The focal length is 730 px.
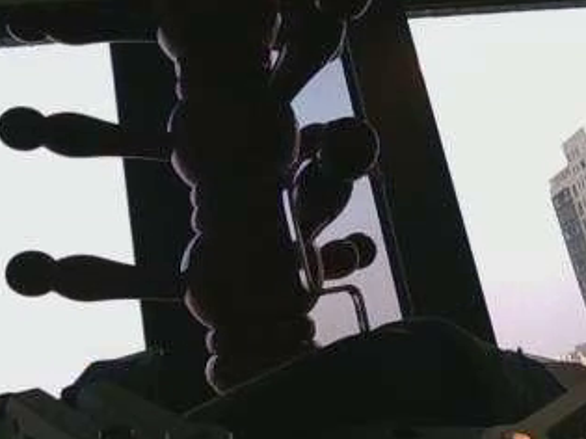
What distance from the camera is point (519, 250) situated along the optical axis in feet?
5.332

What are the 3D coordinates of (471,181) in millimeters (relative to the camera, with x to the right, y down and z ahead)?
(410, -88, 1662)

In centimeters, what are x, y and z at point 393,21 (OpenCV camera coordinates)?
(24.6, -48.6, 176.0)

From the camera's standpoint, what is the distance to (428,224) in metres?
1.606

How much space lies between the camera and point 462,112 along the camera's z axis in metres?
1.713

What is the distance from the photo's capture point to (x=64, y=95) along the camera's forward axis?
5.330ft

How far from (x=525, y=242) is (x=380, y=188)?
35.0cm

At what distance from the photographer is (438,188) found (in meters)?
1.634

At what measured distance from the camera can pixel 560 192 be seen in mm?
1682

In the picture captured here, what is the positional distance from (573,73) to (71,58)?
1216 millimetres

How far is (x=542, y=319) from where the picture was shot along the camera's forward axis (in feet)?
5.193

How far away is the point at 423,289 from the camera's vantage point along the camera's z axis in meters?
1.557

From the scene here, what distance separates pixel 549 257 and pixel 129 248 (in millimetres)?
926

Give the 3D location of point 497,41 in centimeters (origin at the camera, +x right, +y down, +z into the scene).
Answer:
(51.0, -44.3, 178.7)

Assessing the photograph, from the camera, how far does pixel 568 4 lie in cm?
182.8
